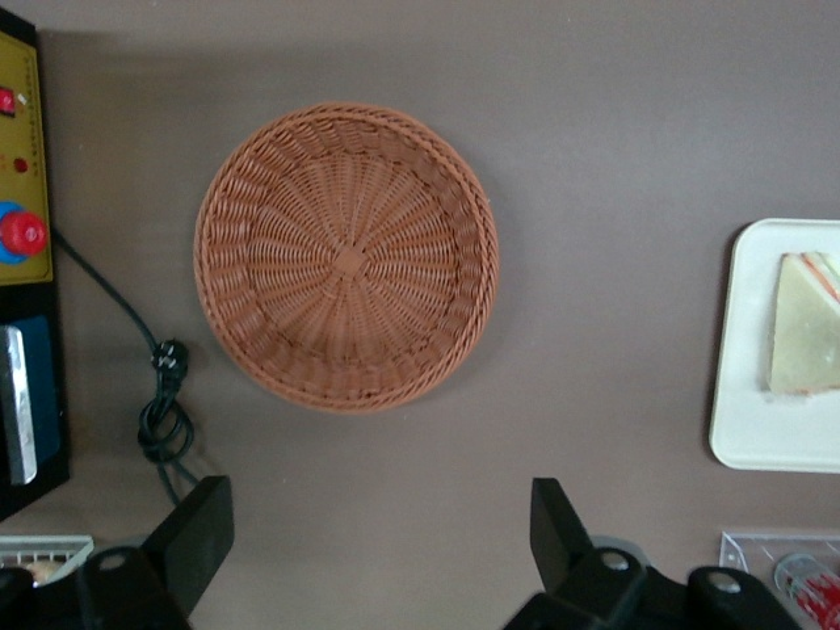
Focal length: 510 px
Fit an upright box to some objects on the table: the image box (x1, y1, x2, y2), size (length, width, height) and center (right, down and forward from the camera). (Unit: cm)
1. round wicker basket: [194, 102, 499, 413]; [28.5, 28.1, 5.4]; [-7.1, -5.2, 51.3] cm

